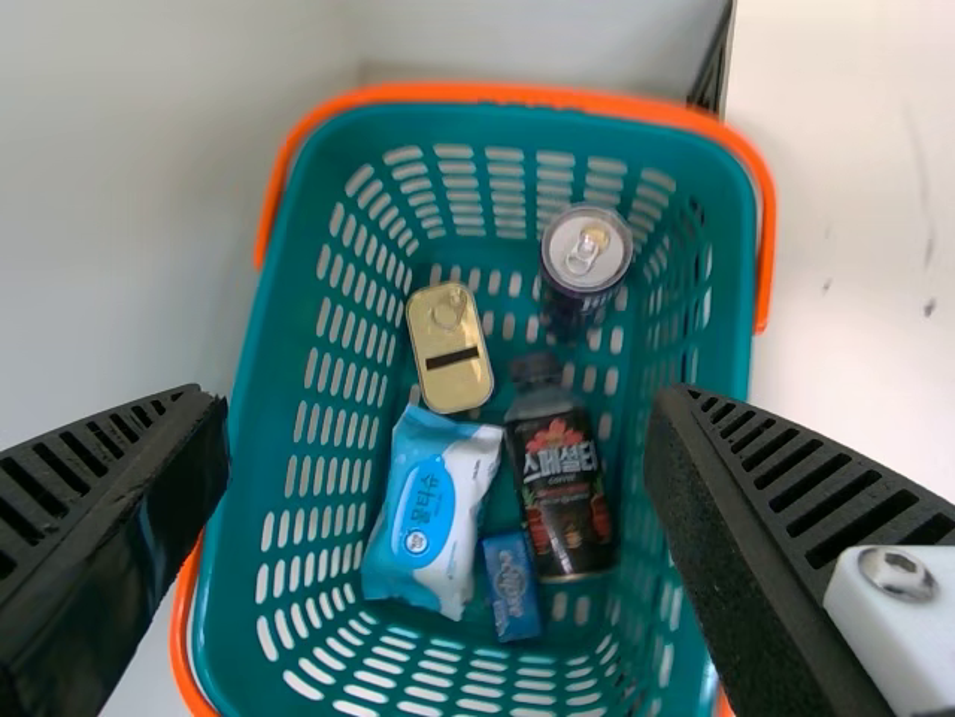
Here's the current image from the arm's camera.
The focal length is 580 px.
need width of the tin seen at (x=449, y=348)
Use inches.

2.2 in

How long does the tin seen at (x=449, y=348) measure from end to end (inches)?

4.0 in

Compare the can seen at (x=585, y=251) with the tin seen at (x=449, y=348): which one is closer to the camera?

the can

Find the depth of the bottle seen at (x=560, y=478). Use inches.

16.1 in

